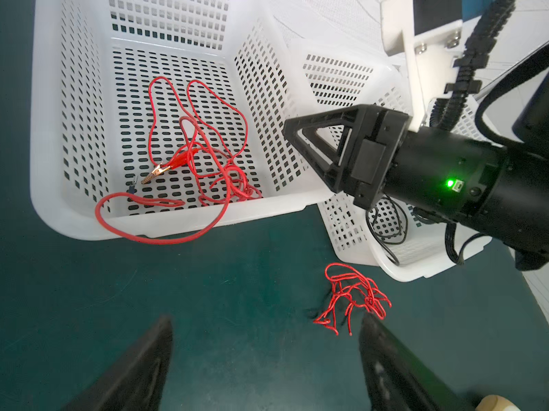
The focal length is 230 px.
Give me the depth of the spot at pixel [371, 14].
0.427 m
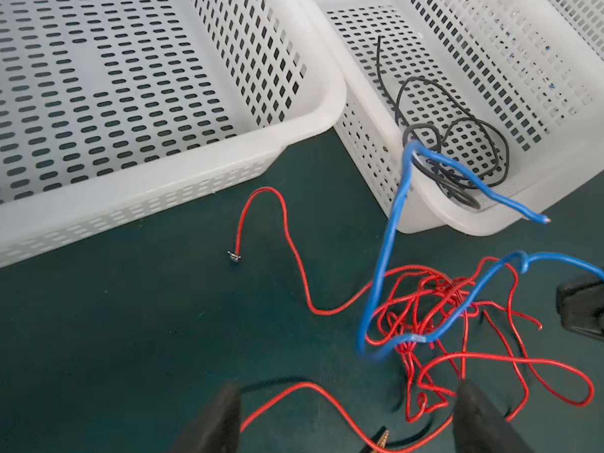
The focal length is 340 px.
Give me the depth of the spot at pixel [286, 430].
0.228 m
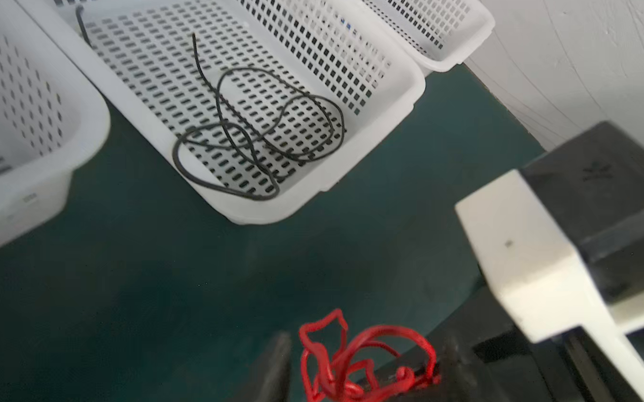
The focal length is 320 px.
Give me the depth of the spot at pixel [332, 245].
0.329 m
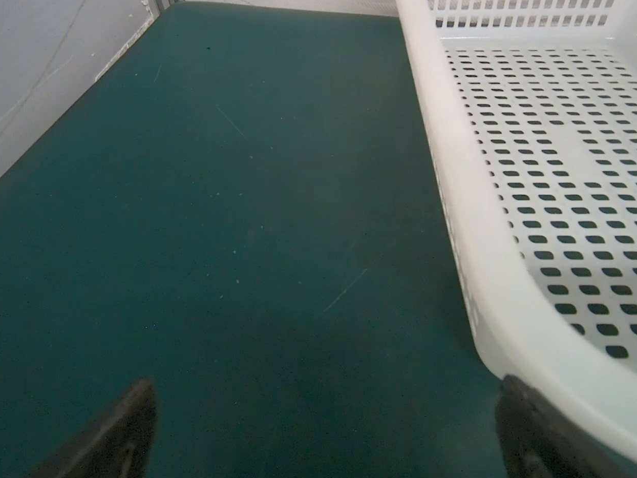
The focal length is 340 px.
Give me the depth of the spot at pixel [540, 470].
0.079 m
